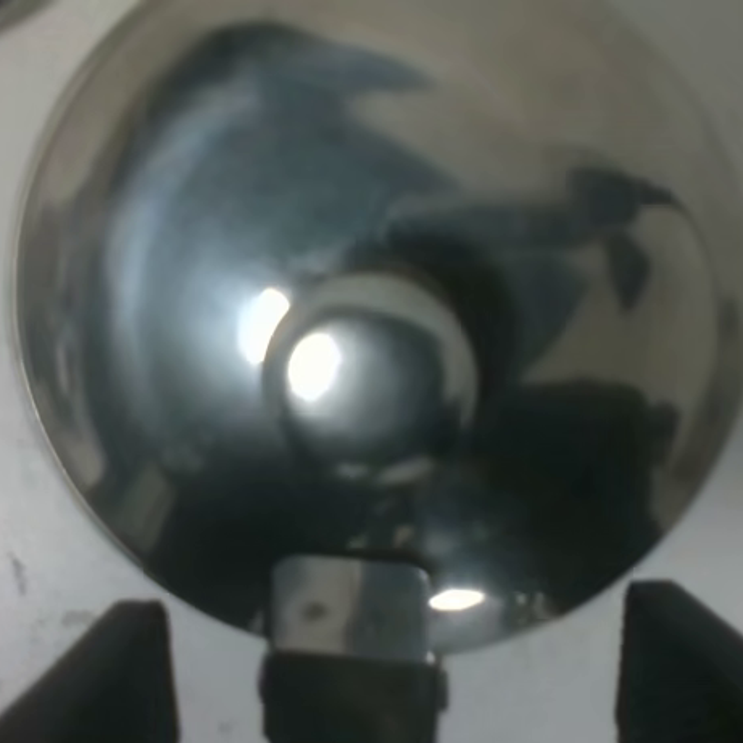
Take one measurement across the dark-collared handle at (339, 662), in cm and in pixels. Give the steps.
Real size ~ 1.8 cm
Edge pixels: (264, 660), (439, 666)
Size in pixels = sqrt((439 - 264)**2 + (666 - 660)**2) = 175 px
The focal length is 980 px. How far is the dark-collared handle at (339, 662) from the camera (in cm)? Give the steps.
Distance = focal length * real size / size in pixels = 980 * 1.8 / 175 = 10.1 cm
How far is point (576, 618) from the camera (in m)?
0.20
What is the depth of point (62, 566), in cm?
19.7
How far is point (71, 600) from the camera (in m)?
0.20
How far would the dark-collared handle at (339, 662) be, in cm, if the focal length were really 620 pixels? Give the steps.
Distance = focal length * real size / size in pixels = 620 * 1.8 / 175 = 6.4 cm
